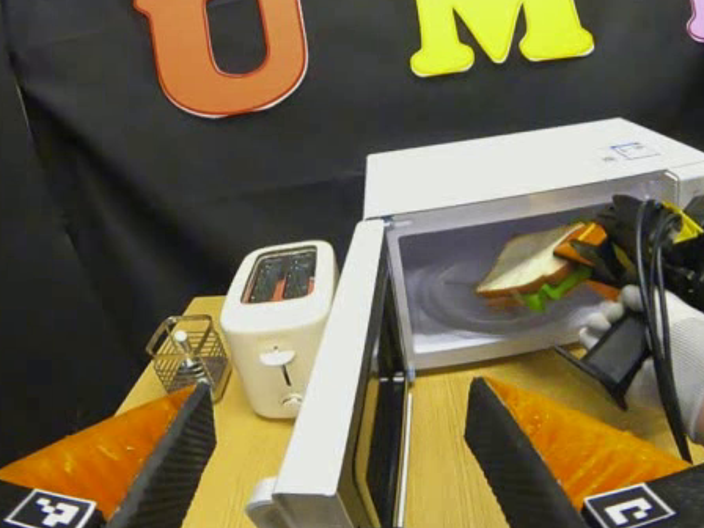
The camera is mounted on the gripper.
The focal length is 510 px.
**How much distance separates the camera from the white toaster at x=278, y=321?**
474 mm

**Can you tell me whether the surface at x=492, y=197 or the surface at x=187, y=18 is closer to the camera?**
the surface at x=492, y=197

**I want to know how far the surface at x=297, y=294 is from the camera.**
511 mm

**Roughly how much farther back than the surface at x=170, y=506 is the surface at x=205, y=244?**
750 mm

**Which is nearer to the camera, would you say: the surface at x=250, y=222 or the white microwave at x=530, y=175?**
the white microwave at x=530, y=175

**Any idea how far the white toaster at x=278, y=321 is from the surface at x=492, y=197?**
242 mm

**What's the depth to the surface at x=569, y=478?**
98 mm

